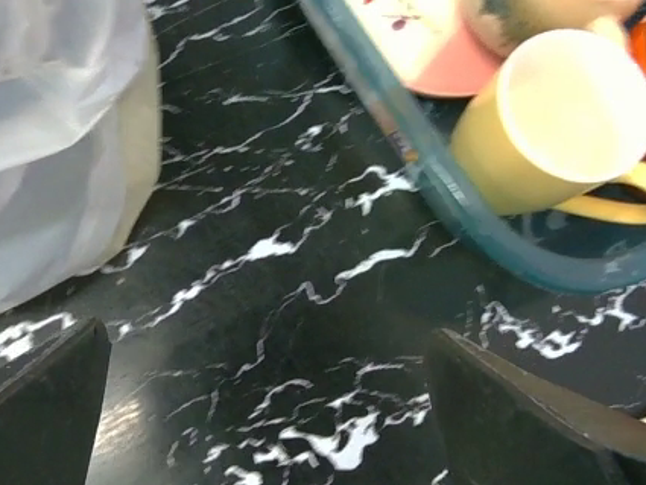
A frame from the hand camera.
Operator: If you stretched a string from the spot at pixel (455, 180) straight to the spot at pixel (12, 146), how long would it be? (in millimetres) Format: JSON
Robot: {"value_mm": 211}
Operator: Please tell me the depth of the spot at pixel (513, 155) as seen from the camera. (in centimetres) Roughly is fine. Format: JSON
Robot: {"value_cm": 30}
